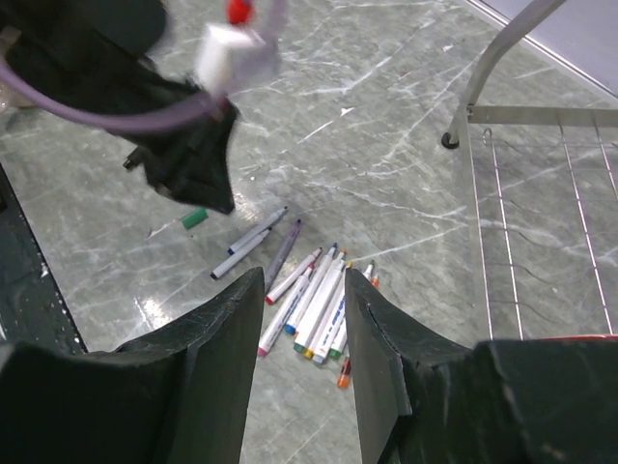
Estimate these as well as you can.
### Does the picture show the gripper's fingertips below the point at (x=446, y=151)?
Yes.

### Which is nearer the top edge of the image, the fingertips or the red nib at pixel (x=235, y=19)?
The red nib at pixel (x=235, y=19) is nearer the top of the image than the fingertips.

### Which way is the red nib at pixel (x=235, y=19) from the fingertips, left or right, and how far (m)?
0.061 m to the left, more or less.

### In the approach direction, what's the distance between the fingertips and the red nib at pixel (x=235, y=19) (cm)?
Roughly 23.8 cm.

